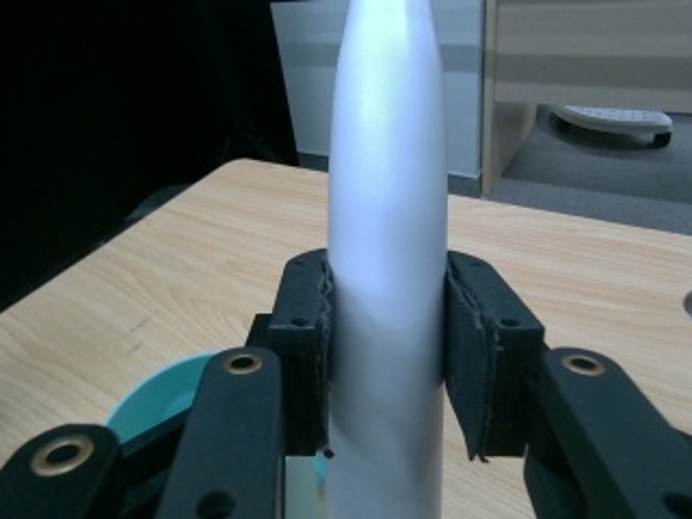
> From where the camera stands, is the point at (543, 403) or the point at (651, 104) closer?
the point at (543, 403)
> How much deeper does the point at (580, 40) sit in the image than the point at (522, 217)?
75.1 centimeters
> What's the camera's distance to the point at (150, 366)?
35.9 centimeters
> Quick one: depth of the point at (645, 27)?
112.0 centimeters
